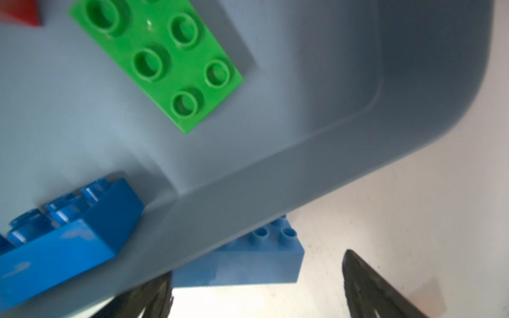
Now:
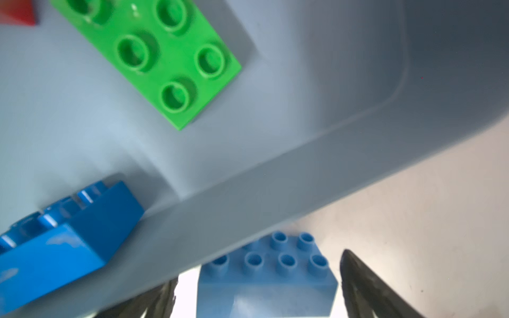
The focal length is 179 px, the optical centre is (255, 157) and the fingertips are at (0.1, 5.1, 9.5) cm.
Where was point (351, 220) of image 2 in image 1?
[321, 202]
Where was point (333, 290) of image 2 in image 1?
[300, 258]
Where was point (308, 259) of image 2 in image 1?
[279, 231]
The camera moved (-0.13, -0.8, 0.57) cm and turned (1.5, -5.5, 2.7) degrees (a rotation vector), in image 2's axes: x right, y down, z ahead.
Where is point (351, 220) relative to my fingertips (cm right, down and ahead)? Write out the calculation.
In image 1: (321, 202)
Lens distortion: small
Corrected for the turn = (321, 202) rotated by (-1.5, 5.5, -2.7) degrees = (344, 205)
Disparity in y = 205 - 220 = -15 px
Pixels from centre = 205 - 157 = 48 px
Depth = (focal length · move down - pixels from centre · move ahead) / disparity = (179 · (-0.8) - 48 · 0.57) / (-15) = (-143.2 - 27.36) / (-15) = -170.56 / (-15) = 11.4 cm
Right of the camera ≈ 6.2 cm
Down from the camera ≈ 3.7 cm
From the fingertips = (right, down, depth) - fingertips = (6.2, 3.7, 11.4) - (0.1, 5.1, 9.5) = (6.1, -1.4, 1.9) cm
If I closed now, would that point be between the fingertips? no
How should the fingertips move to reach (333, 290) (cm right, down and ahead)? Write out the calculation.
In image 1: (300, 258)
Lens distortion: small
Corrected for the turn = (300, 258) rotated by (-1.5, 5.5, -2.7) degrees = (325, 265)
Disparity in y = 265 - 290 = -25 px
Pixels from centre = 265 - 157 = 108 px
Depth = (focal length · move down - pixels from centre · move ahead) / disparity = (179 · (-0.8) - 108 · 0.57) / (-25) = (-143.2 - 61.56) / (-25) = -204.76 / (-25) = 8.2 cm
Right of the camera ≈ 3.6 cm
Down from the camera ≈ 5.7 cm
From the fingertips = (right, down, depth) - fingertips = (3.6, 5.7, 8.2) - (0.1, 5.1, 9.5) = (3.5, 0.6, -1.3) cm
If I closed now, would that point be between the fingertips? maybe
